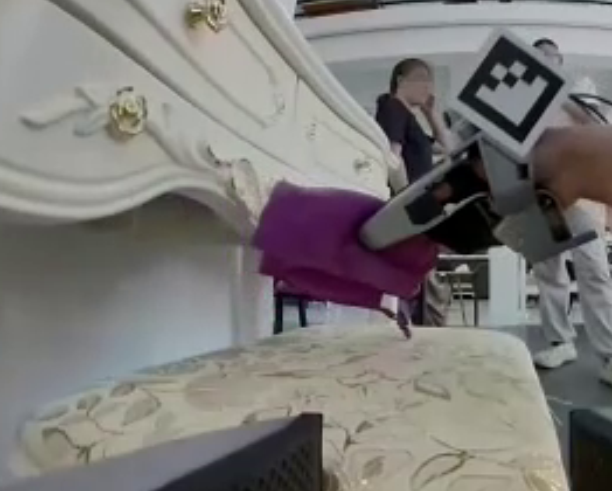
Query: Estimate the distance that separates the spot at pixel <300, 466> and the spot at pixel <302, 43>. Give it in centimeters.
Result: About 44.3 centimeters, straight-line.
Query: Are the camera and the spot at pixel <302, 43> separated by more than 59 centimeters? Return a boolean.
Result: false
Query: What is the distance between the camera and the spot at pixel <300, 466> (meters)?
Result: Roughly 0.076 meters from the viewpoint.
